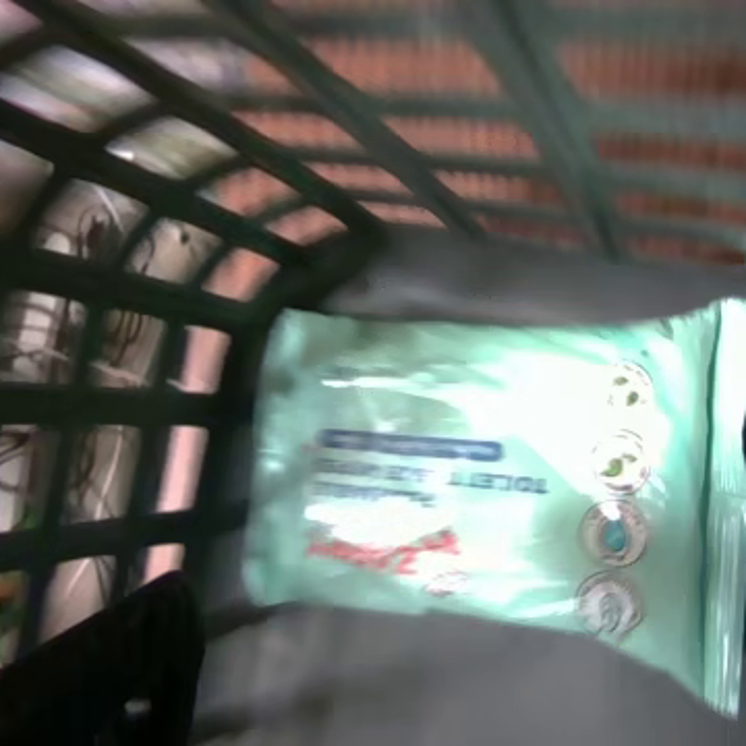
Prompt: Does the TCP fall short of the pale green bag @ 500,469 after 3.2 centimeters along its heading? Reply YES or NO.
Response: YES

